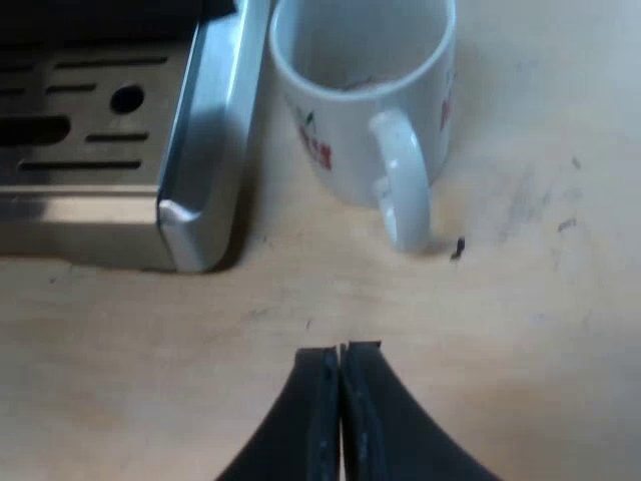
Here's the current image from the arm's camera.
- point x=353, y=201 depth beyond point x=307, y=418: 0.254 metres
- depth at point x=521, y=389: 0.287 metres
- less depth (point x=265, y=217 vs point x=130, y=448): Point x=130, y=448
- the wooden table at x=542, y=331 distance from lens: 0.298 metres
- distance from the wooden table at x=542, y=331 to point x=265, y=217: 0.158 metres
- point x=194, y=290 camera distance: 0.333 metres
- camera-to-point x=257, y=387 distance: 0.305 metres
